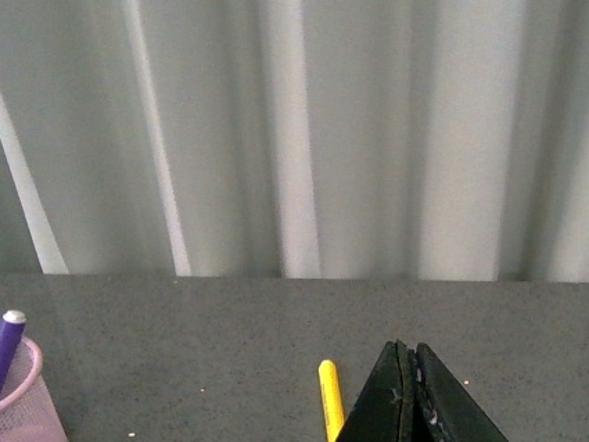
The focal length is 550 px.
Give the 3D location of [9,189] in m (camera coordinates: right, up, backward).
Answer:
(-0.347, 0.038, -0.708)

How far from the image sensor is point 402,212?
2.108 feet

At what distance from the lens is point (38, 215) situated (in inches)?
25.62

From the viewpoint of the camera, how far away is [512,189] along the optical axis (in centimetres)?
58.7

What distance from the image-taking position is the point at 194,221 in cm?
63.5

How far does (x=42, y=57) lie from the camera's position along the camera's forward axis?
1.899ft

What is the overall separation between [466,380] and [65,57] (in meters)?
0.511

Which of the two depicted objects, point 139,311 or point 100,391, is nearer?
point 100,391

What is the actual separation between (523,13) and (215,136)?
1.076 ft

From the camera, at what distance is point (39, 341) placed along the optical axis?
0.579 metres

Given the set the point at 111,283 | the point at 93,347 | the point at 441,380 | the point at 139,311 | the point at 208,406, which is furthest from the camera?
the point at 111,283

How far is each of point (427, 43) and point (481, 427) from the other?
0.514 m

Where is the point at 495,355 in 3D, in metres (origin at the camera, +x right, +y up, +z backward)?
(0.193, -0.129, -0.510)

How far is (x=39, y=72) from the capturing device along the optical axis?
0.583m

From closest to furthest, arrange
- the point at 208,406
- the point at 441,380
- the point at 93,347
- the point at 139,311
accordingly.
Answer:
the point at 441,380
the point at 208,406
the point at 93,347
the point at 139,311

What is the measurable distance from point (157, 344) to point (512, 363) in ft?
1.134

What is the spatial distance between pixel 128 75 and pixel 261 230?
226 millimetres

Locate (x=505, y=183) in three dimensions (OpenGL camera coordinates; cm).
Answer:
(22.3, 4.0, -56.7)

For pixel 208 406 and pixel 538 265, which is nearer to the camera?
pixel 208 406

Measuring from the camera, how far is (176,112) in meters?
0.573

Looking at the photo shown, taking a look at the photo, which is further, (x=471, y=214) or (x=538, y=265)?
(x=538, y=265)

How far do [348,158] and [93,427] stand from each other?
1.135ft

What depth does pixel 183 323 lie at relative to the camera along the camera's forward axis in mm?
587
